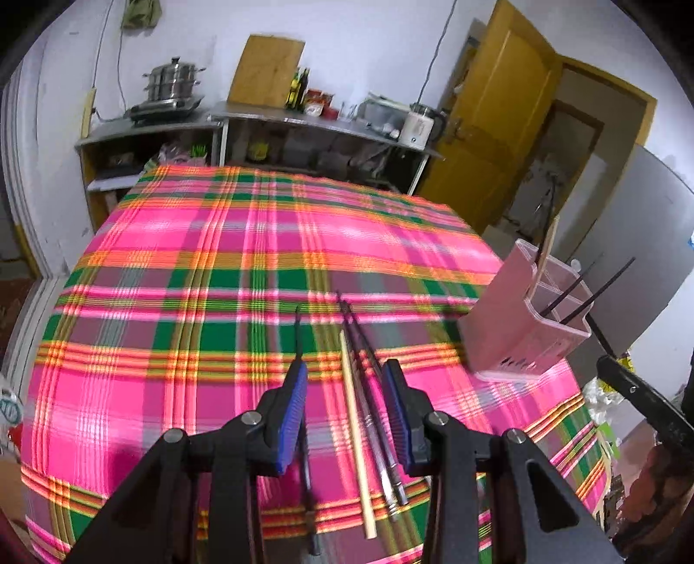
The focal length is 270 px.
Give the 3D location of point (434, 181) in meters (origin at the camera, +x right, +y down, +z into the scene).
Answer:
(0.554, -0.706, 1.442)

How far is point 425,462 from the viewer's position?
2.37 inches

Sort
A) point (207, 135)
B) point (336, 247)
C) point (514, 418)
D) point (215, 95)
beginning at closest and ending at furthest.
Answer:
1. point (514, 418)
2. point (336, 247)
3. point (207, 135)
4. point (215, 95)

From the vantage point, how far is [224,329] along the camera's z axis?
23.5cm

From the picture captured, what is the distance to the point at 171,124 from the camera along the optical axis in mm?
729

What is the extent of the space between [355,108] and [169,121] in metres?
1.033

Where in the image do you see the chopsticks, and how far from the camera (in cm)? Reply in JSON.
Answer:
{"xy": [369, 412], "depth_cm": 21.8}

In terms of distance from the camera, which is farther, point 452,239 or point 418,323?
point 452,239

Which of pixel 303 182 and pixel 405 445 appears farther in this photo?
pixel 303 182

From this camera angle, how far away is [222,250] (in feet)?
0.995

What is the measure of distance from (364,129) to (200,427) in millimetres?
1445

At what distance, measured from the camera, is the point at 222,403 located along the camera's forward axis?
18.8 cm

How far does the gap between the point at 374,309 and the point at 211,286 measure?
0.185 meters

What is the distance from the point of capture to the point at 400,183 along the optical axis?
1.516 m

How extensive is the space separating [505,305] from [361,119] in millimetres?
1509

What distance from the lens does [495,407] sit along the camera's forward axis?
0.253 metres

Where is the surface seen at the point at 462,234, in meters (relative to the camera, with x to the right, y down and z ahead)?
(0.273, -0.145, 0.554)

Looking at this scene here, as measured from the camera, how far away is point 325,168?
1.434 meters
